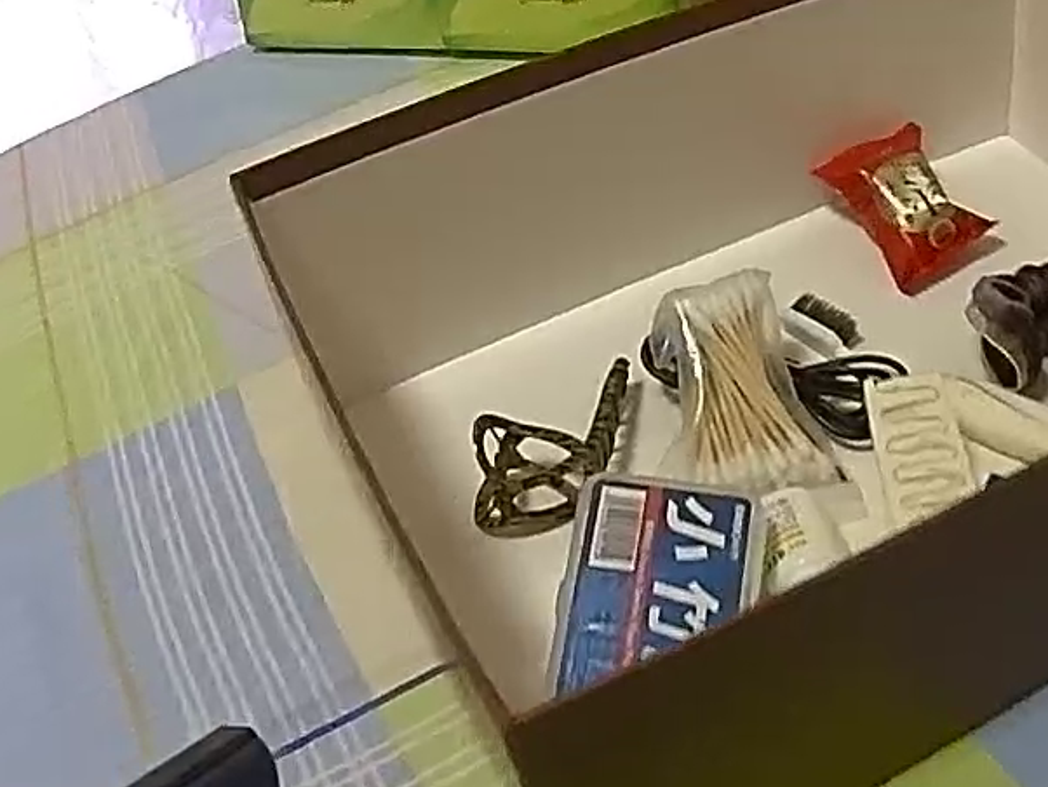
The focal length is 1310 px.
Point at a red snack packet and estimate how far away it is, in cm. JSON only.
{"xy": [893, 190], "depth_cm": 52.1}
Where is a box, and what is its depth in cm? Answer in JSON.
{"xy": [467, 253], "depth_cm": 47.7}
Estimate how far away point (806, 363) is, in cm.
49.6
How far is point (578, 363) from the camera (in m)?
0.502
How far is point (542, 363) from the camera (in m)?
0.503
